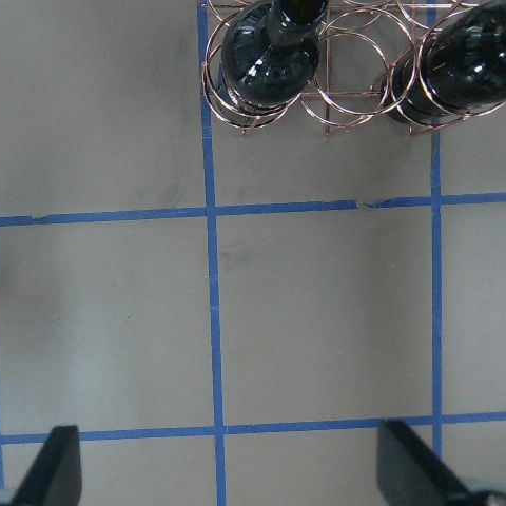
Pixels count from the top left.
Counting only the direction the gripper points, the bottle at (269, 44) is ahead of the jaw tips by 16.7 centimeters.
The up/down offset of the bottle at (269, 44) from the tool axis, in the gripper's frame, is 17.7 centimeters up.
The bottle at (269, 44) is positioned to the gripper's right.
